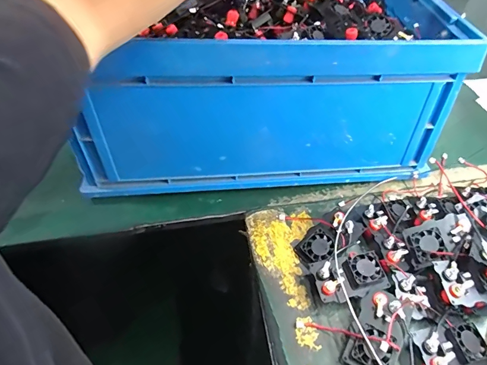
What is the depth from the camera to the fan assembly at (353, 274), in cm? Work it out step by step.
Edges: (316, 289), (381, 264)
True size parallel to the image plane: about 8.9 cm
Size in the image = sqrt((381 - 316)^2 + (289 - 264)^2) = 70 px
Focal length: about 370 px
Depth = focal length * true size / size in the image = 370 * 8.9 / 70 = 47.0 cm
